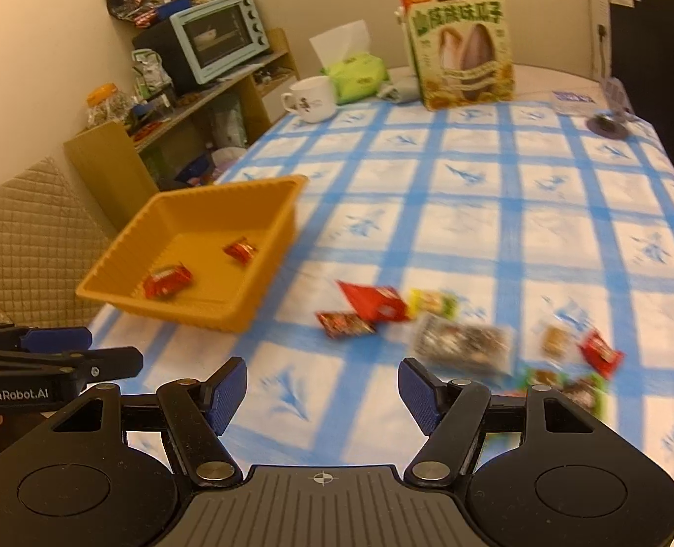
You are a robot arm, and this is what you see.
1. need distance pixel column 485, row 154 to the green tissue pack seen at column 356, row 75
roughly 39.3 cm
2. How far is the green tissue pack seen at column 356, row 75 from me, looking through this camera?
That's 72.2 cm.
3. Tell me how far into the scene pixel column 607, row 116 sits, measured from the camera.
It's 48.5 cm away.
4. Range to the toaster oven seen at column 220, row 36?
I'd estimate 114.4 cm.
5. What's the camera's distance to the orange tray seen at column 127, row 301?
34.3 cm, roughly.
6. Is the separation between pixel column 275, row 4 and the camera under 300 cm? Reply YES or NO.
YES.
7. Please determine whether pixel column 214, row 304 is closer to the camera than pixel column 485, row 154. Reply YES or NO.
YES.
